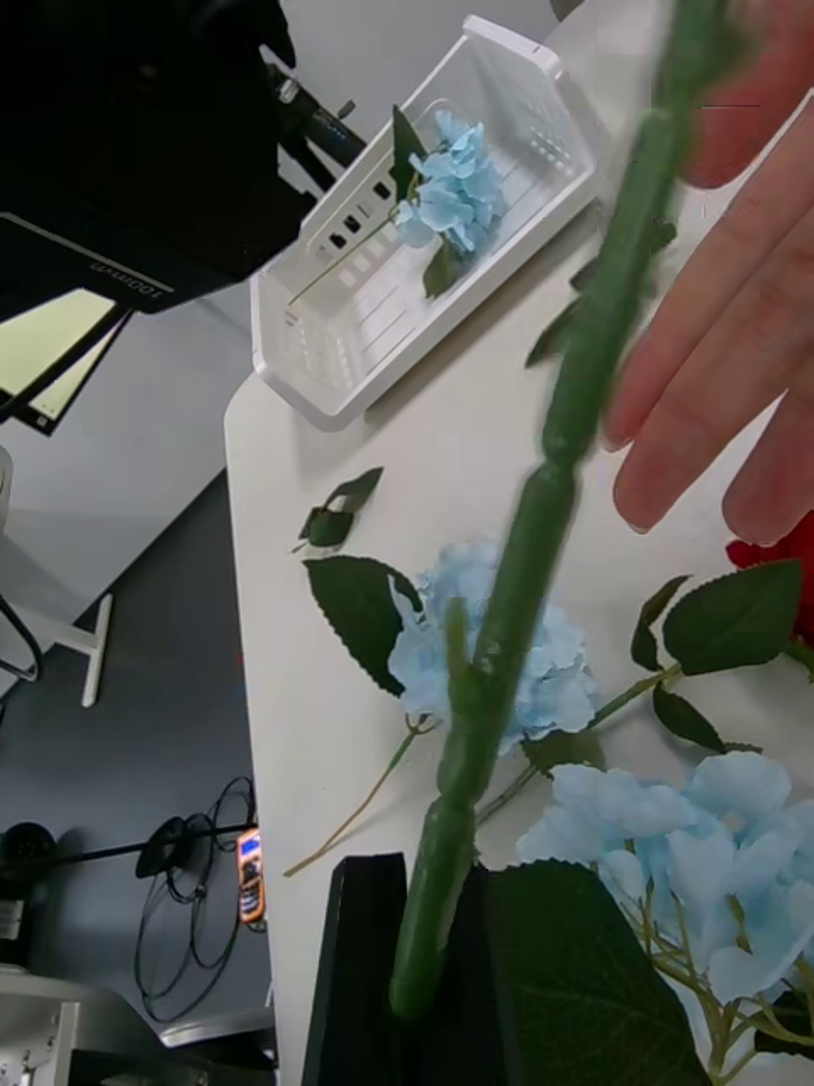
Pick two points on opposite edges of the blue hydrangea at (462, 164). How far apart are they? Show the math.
Actual size ≈ 10.8 cm
Opposite edges: (444, 235), (473, 126)
Size in pixels = √((473 − 444)² + (235 − 126)²) = 113 px
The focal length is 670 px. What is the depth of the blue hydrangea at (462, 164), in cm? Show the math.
Depth = focal length × actual size ÷ size in pixels = 670 × 10.8 ÷ 113 = 64.0 cm
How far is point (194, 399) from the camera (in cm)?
255.4
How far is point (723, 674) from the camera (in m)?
0.34
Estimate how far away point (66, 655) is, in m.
3.29
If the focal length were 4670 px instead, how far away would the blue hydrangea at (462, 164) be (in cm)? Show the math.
Depth = focal length × actual size ÷ size in pixels = 4670 × 10.8 ÷ 113 = 446.3 cm
